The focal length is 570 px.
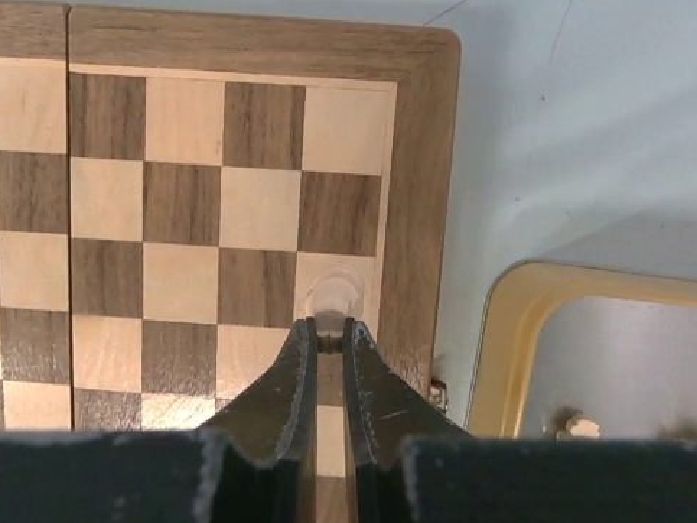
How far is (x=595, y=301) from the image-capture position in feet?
0.777

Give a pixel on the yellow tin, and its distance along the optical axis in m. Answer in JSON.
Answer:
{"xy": [504, 335], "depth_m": 0.209}

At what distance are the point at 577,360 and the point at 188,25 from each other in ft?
0.670

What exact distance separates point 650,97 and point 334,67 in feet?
0.421

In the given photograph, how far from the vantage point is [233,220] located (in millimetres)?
212

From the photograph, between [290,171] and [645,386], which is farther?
[645,386]

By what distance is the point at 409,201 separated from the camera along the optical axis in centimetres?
21.1

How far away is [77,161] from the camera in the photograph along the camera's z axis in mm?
209

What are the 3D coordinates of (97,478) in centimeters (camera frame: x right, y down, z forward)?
(-1.5, 1.3, 3.3)

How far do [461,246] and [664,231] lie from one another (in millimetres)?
85

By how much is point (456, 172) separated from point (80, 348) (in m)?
0.167

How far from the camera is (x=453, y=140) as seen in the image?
0.230 m

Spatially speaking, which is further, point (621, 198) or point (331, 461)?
point (621, 198)

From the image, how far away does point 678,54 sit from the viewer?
0.224m

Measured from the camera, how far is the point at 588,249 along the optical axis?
0.777 feet

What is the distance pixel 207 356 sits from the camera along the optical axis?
0.723ft

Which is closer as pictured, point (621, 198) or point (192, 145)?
point (192, 145)

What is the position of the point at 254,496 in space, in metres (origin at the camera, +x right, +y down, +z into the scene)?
(-0.007, 0.018, 0.043)
